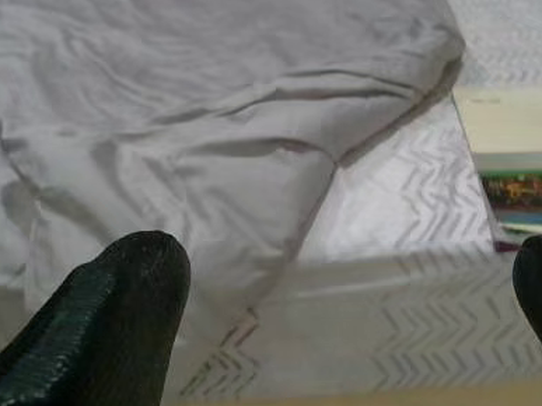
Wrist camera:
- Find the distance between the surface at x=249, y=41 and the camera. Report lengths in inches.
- 34.5in.
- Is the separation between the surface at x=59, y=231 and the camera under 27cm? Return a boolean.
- False
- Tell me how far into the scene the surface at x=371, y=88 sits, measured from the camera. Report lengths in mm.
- 639mm.
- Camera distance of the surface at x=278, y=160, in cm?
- 54.9cm.
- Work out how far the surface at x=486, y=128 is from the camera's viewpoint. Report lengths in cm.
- 65.2cm.
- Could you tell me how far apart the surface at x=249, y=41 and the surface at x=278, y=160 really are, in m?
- 0.388m.
